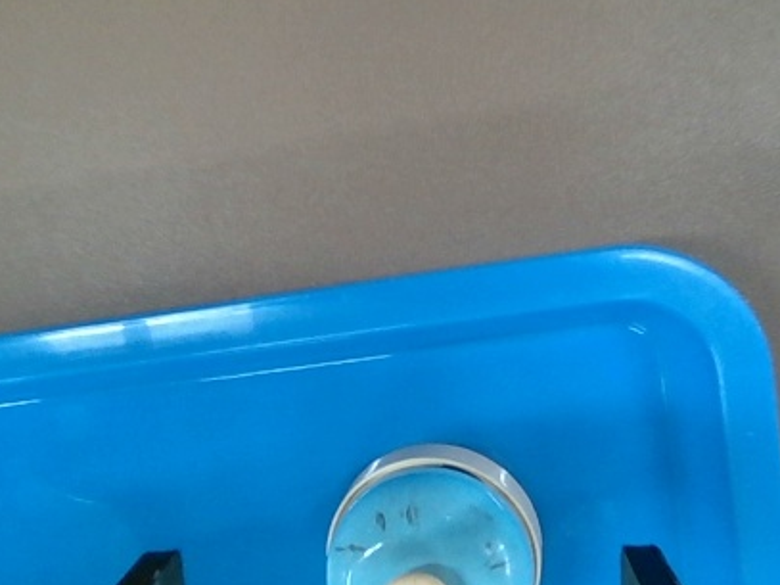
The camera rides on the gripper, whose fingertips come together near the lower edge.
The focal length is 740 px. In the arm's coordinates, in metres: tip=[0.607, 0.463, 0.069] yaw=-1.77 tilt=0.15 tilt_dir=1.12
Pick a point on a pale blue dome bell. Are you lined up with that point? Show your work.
Pale blue dome bell: pixel (435, 528)
Spot straight below the gripper: (427, 505)
Offset right in the image ~ 0.002 m
Offset up in the image ~ -0.006 m
Image right, in the arm's axes = (cos(yaw), sin(yaw)) = (cos(-1.77), sin(-1.77)) = (-0.198, -0.980)
Image up, in the arm's axes = (-sin(yaw), cos(yaw)) = (0.980, -0.198)
Move = offset right * image right + offset up * image up = 0.002 * (-0.198, -0.980) + (-0.006) * (0.980, -0.198) = (-0.006, -0.001) m
Target = tip + move = (0.607, 0.463) + (-0.006, -0.001) = (0.601, 0.462) m
Distance to move = sqrt((-0.006)**2 + (-0.001)**2) = 0.006 m
Lined up (within 0.02 m)? 0.006 < 0.02, so yes
